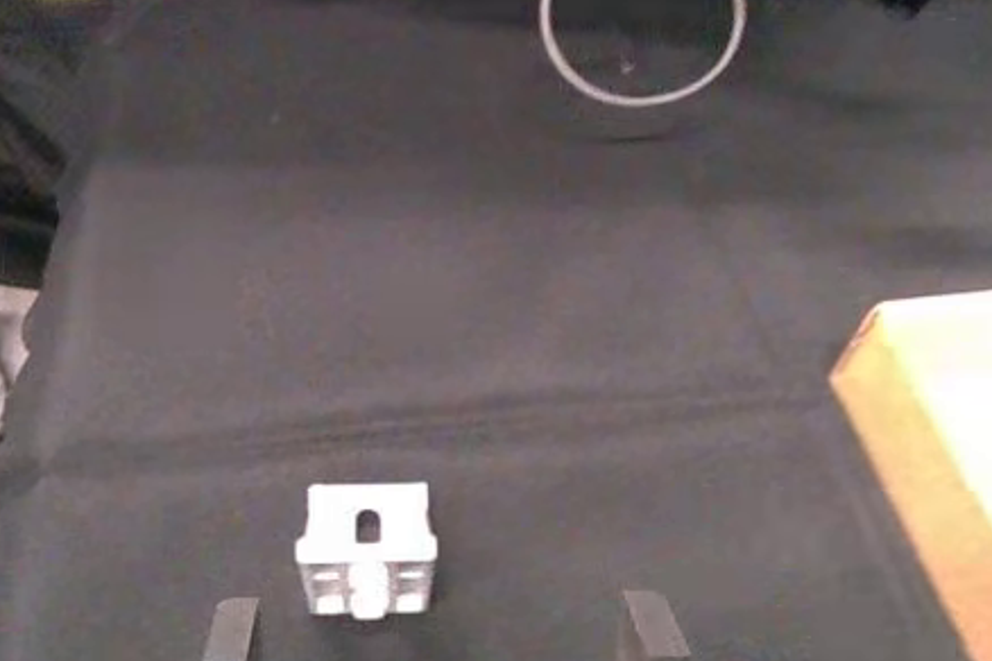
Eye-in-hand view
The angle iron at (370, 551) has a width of 1.4 inches.
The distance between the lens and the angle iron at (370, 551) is 8.9 inches.
